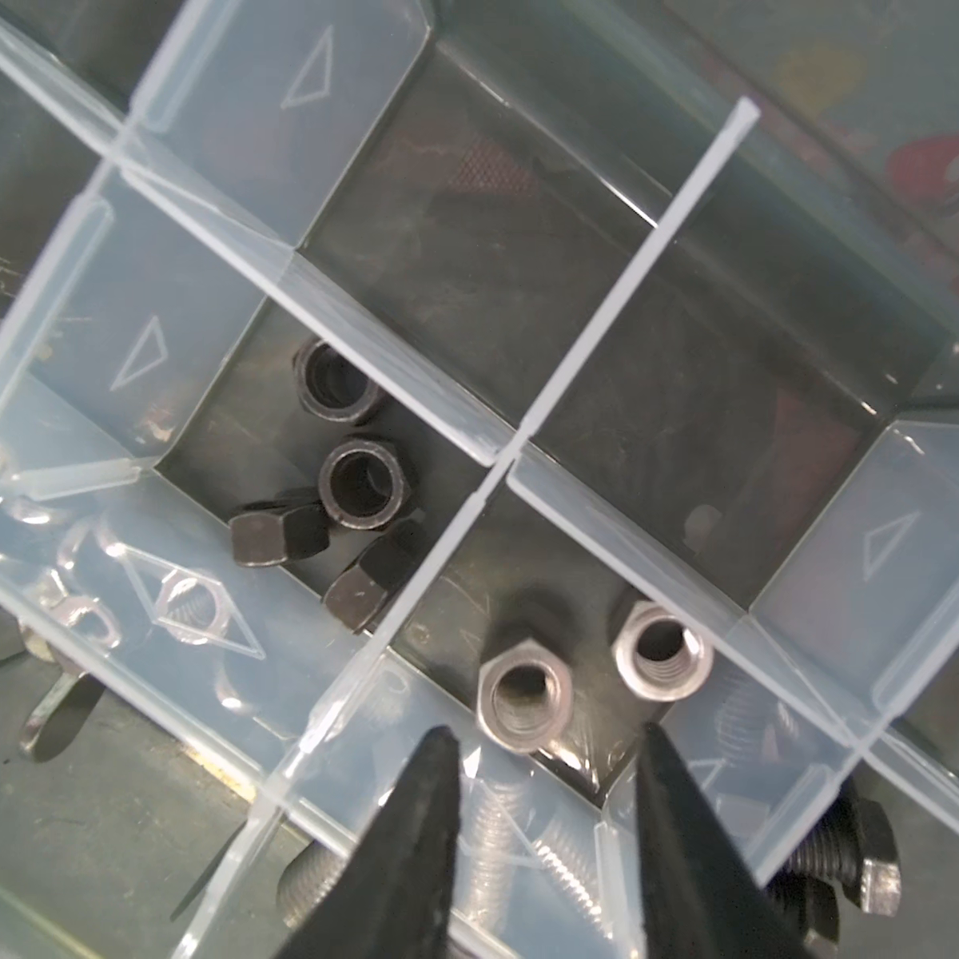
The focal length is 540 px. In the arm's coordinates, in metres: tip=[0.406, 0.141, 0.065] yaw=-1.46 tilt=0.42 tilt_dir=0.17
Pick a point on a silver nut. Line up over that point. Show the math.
Silver nut: at (525, 677)
Spot straight below the gripper: (545, 668)
Gap right in the image ≈ -0.006 m
Gap up in the image ≈ -0.005 m
Image right, in the arm's axes = (cos(yaw), sin(yaw)) = (cos(-1.46), sin(-1.46)) = (0.111, -0.994)
Image up, in the arm's axes = (-sin(yaw), cos(yaw)) = (0.994, 0.111)
Move = gap right × image right + gap up × image up = -0.006 × (0.111, -0.994) + (-0.005) × (0.994, 0.111) = (-0.006, 0.005) m
Target = tip + move = (0.406, 0.141) + (-0.006, 0.005) = (0.400, 0.146) m
Length of the move = √((-0.006)² + 0.005²) = 0.008 m
Lined up before moving (within 0.02 m)? 0.008 < 0.02, so yes
